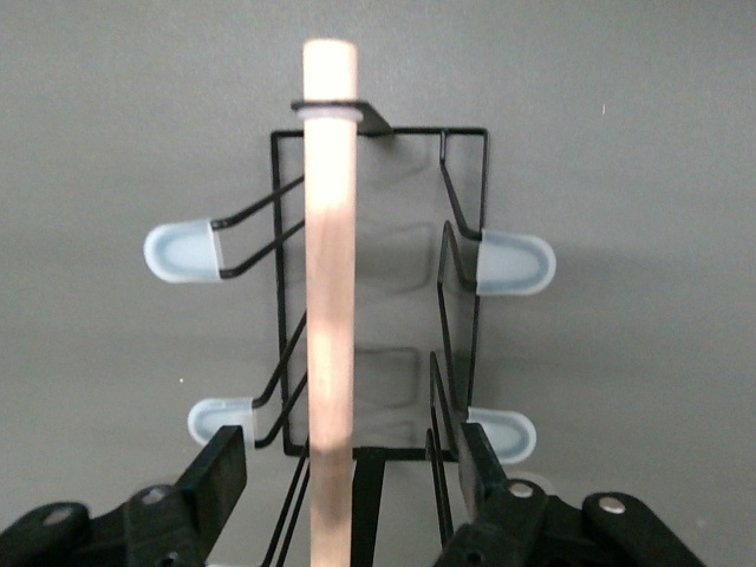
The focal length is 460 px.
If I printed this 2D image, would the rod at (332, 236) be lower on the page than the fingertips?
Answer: No
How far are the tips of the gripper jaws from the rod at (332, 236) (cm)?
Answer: Approximately 8.8 cm
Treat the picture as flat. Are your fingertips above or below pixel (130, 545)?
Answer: Above
